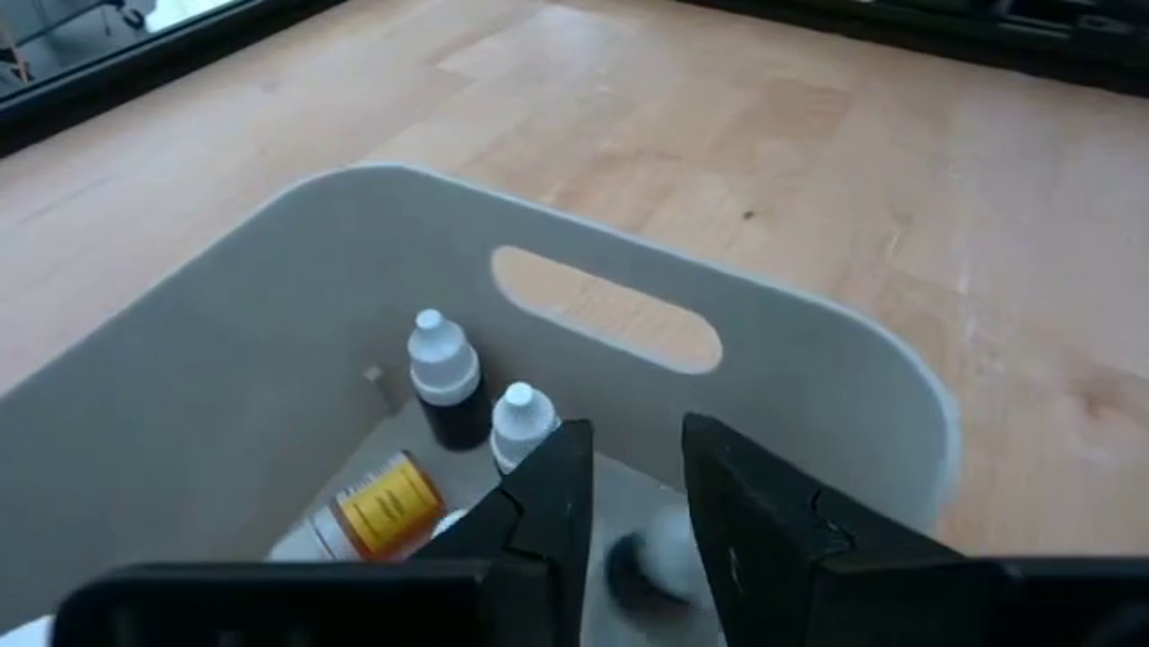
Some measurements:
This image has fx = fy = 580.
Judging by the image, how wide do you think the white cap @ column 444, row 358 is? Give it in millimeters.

Approximately 15 mm

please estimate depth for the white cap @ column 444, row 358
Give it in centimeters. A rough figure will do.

Approximately 14 cm

